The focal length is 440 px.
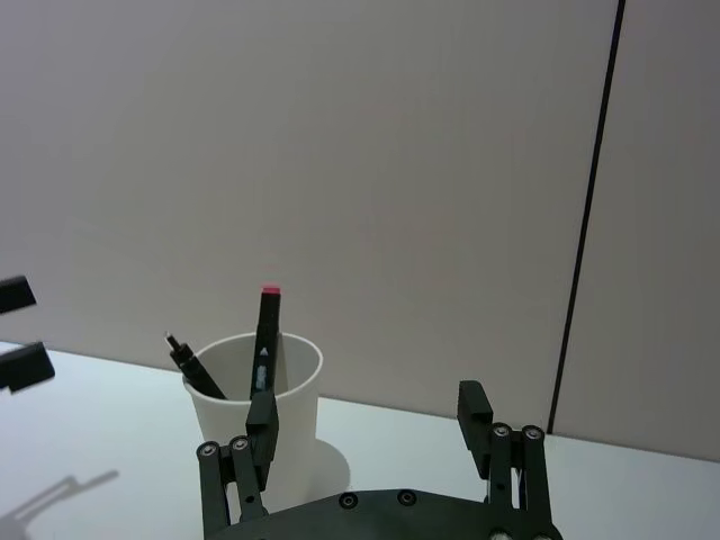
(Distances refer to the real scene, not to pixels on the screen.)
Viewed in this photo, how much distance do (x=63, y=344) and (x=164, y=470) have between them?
0.293m

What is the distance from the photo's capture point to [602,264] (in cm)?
33.7

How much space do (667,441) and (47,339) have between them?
688mm

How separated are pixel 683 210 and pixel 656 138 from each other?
0.055 meters

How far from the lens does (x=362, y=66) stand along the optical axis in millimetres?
330

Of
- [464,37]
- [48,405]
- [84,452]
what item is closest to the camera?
[464,37]

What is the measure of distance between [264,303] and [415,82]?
0.195 meters

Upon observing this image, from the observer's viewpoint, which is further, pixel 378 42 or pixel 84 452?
pixel 84 452

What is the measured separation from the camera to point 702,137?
28.6 cm

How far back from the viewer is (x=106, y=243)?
0.471 m

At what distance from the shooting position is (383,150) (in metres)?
0.350

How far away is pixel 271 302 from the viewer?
31.8cm

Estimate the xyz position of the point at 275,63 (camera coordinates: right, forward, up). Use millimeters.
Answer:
(-64, 347, 163)

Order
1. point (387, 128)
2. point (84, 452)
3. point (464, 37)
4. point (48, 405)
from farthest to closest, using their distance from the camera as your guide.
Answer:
point (48, 405), point (84, 452), point (387, 128), point (464, 37)

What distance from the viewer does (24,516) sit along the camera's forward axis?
32.5 cm

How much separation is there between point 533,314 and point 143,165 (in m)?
0.380

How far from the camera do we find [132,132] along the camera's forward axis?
0.409m

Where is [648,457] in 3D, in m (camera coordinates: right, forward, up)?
(0.250, 0.376, -0.160)

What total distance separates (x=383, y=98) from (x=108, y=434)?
37.7 cm

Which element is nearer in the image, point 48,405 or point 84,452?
point 84,452

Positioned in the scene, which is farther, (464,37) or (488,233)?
(488,233)

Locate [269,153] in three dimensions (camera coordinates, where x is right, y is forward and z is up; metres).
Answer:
(-0.075, 0.379, 0.100)

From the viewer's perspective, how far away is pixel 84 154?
0.432 meters
